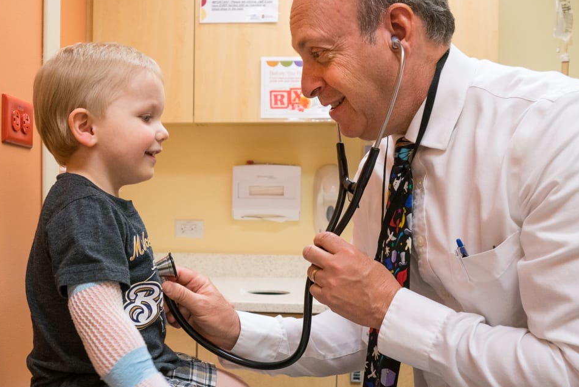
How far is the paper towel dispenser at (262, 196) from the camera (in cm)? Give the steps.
Opposite edges: (232, 192), (300, 192)
Real size ≈ 31.3 cm
Apparent size = 300 - 232 = 68 px
Focal length ≈ 620 px
Depth = focal length · real size / apparent size = 620 · 31.3 / 68 = 285.4 cm
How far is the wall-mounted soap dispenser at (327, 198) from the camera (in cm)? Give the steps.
Opposite edges: (327, 164), (323, 232)
Real size ≈ 30.3 cm
Apparent size = √((327 - 323)² + (232 - 164)²) = 68 px
Depth = focal length · real size / apparent size = 620 · 30.3 / 68 = 276.3 cm
